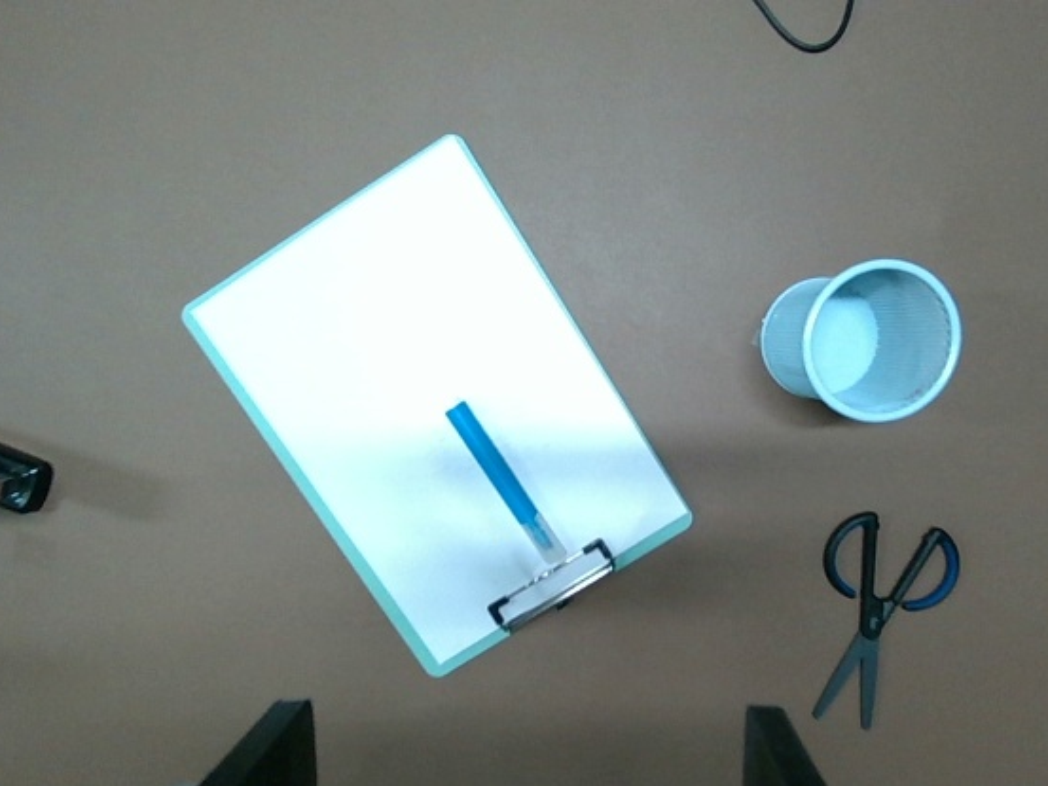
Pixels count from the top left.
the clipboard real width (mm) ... 222
